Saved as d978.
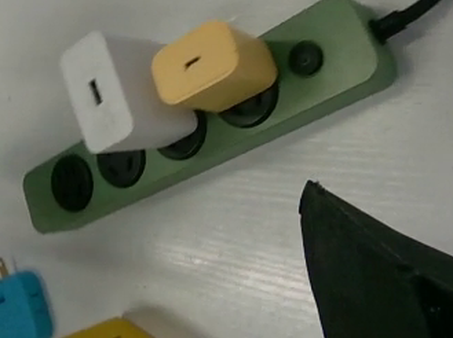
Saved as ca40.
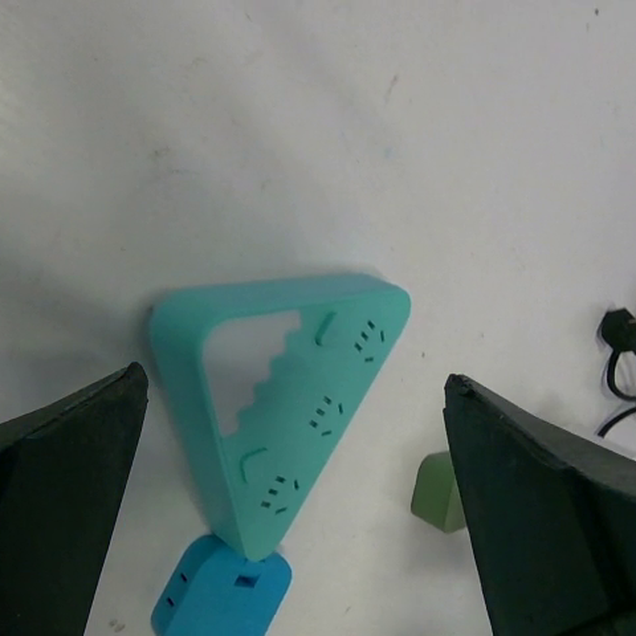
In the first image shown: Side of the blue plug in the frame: left.
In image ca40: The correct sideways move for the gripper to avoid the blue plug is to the right.
